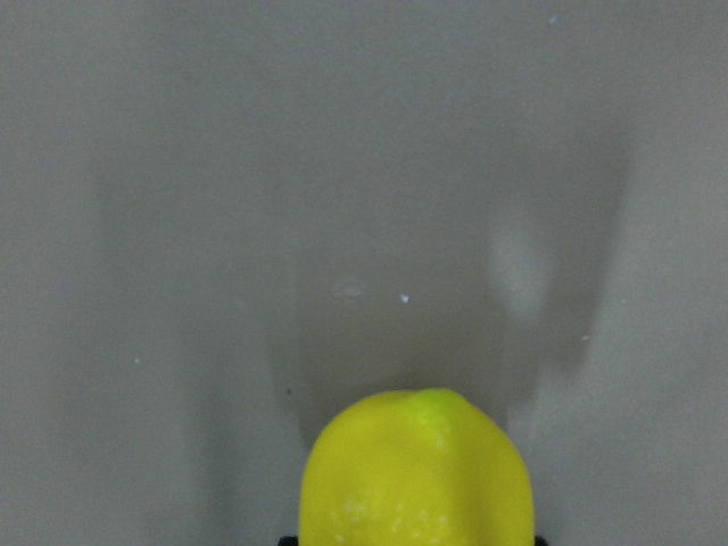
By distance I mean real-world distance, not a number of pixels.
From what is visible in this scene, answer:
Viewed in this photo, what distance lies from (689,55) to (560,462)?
12.6cm

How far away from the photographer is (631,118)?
0.452 ft

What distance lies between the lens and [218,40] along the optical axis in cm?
13.7

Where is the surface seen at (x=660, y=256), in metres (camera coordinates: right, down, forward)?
(0.084, -0.004, 0.149)

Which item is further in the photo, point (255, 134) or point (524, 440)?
point (524, 440)

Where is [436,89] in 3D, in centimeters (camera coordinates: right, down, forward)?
(1.9, -4.8, 13.8)

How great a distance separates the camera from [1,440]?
0.183 metres

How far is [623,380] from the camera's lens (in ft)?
0.535

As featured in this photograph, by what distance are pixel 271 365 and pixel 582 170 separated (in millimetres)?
109

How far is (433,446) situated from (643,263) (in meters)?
0.080

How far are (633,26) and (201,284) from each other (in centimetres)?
13.7

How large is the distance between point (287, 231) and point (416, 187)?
0.039 metres

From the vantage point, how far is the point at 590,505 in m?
0.179

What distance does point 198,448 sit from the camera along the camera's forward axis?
18.0 cm

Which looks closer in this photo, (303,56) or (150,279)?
(303,56)

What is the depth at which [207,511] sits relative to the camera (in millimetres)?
189

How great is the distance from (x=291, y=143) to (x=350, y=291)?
46mm

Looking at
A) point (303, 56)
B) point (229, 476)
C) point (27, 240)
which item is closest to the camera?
point (303, 56)

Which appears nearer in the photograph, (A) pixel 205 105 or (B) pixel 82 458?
(A) pixel 205 105

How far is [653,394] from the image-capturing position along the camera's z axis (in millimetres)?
164

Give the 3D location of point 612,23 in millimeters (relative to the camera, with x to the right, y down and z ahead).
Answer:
(61, -62, 130)

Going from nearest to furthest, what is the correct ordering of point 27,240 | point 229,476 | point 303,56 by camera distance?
point 303,56 → point 27,240 → point 229,476

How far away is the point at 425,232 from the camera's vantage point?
15.1 centimetres
